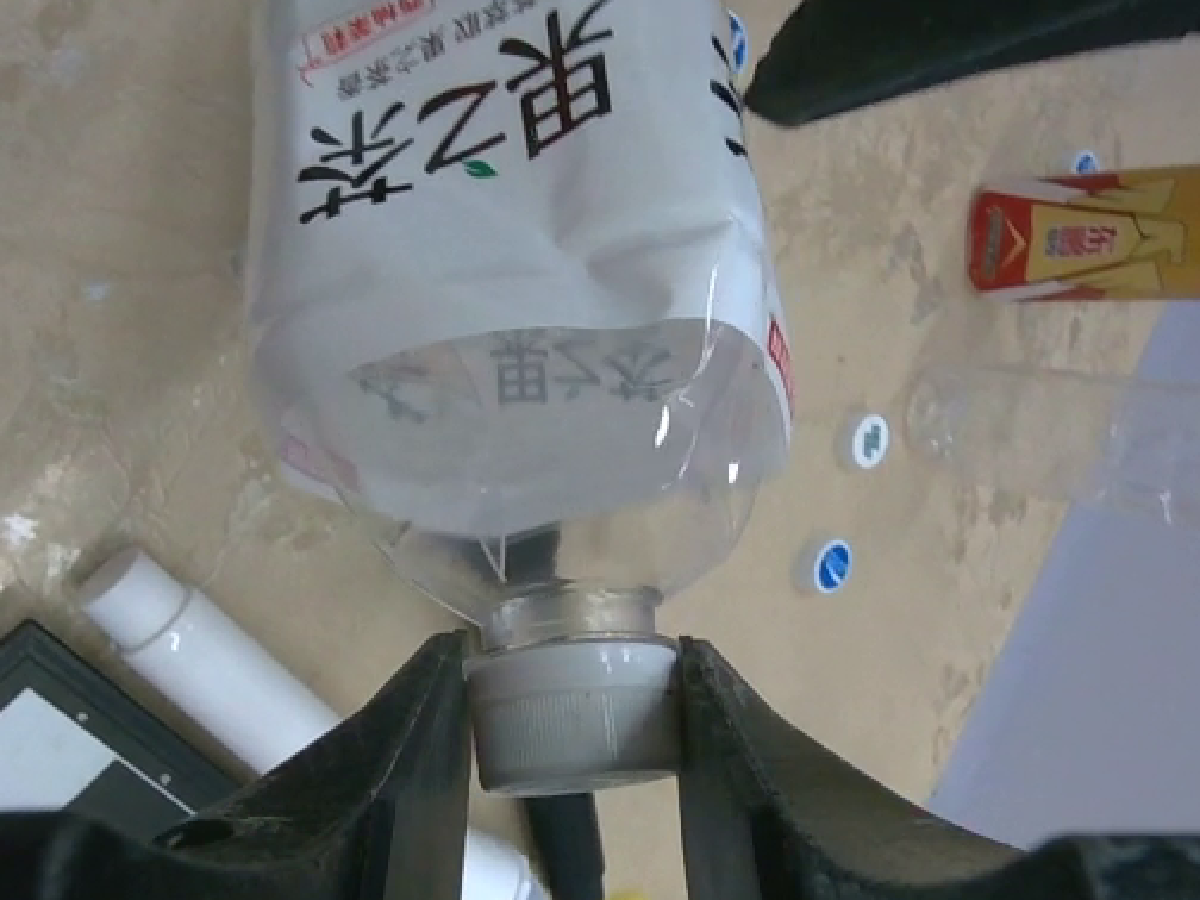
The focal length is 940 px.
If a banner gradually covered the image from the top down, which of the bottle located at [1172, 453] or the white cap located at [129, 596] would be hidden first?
The bottle.
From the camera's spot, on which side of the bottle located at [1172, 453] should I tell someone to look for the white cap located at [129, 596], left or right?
Left.
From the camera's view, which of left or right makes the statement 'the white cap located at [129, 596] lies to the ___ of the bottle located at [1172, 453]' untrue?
Right.
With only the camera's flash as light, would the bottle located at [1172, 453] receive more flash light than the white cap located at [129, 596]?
No.
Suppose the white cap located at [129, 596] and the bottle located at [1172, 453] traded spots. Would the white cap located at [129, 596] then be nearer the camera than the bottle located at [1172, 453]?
No.
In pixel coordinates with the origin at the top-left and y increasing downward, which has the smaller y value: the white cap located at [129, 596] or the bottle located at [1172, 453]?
The bottle.
